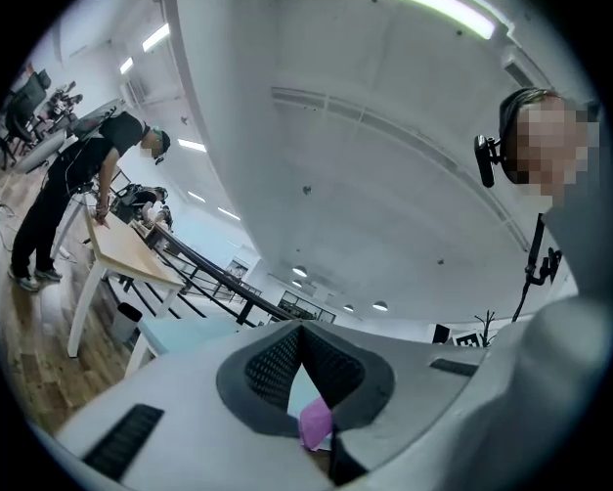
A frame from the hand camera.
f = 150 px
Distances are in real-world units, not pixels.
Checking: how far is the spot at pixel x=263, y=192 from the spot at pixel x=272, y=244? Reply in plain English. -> Roughly 2.36 m in a straight line.
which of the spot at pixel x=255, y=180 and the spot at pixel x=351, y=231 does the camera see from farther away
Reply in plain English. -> The spot at pixel x=351, y=231.
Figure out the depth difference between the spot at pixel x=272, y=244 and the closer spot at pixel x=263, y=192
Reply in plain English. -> Approximately 2.06 m.
